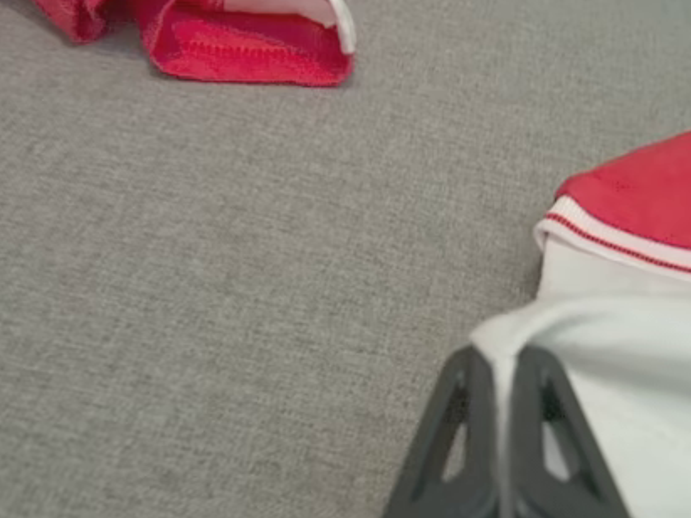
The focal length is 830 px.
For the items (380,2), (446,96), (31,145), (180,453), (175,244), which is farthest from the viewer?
(380,2)

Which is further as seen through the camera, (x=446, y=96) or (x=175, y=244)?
(x=446, y=96)

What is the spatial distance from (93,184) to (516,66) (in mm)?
135

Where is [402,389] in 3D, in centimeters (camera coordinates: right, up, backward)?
(1.2, -2.7, -17.5)

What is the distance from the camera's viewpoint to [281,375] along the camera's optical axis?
0.176 metres

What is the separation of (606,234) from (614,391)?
2.35 inches

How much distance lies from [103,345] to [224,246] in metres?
0.035

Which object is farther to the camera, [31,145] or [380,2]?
[380,2]

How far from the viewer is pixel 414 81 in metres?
0.256

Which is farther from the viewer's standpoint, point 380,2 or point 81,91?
point 380,2

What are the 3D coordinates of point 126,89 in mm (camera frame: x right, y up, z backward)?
(-57, 45, -241)

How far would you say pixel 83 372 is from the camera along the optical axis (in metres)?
0.176

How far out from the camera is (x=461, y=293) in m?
0.193

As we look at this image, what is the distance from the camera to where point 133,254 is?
0.197 m

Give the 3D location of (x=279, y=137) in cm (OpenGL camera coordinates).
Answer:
(-1.6, 3.2, -23.0)

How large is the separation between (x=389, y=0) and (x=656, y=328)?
20.2 centimetres

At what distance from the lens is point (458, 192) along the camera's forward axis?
21.9 cm

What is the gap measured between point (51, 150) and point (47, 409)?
0.249 ft

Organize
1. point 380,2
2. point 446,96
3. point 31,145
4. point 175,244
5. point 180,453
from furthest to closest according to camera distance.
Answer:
point 380,2 > point 446,96 > point 31,145 > point 175,244 > point 180,453

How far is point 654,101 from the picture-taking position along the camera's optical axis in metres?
0.263

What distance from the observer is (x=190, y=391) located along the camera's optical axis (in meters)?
0.173

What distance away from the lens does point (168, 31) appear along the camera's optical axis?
0.835ft

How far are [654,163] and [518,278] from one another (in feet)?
0.143
